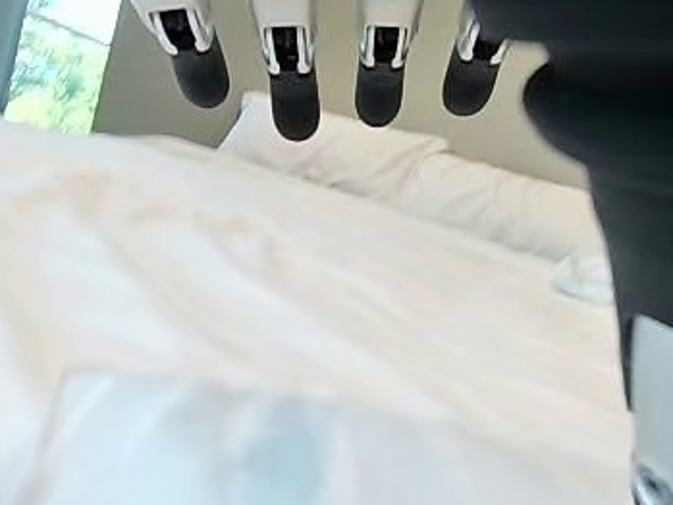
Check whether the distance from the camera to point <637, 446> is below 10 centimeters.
Yes.

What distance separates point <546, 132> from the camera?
Roughly 6.2 centimeters.

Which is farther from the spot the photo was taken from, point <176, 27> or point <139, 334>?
It's point <139, 334>.

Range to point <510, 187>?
Close to 92.8 centimeters.

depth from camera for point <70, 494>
Approximately 18.6 centimeters.

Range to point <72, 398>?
About 22.6 centimeters.

